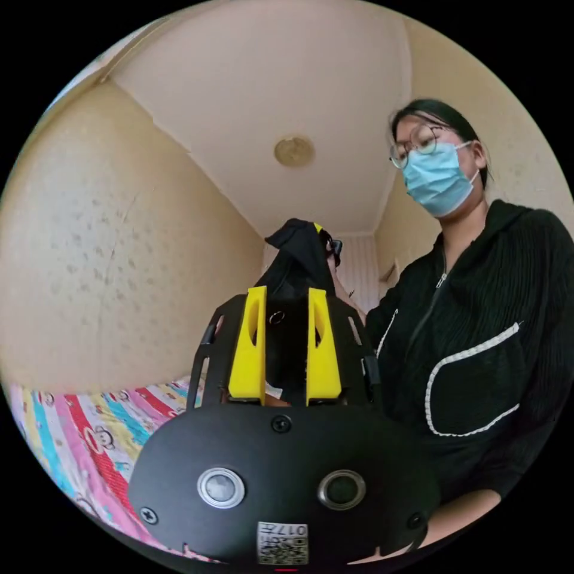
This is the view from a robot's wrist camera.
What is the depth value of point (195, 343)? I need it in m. 2.03
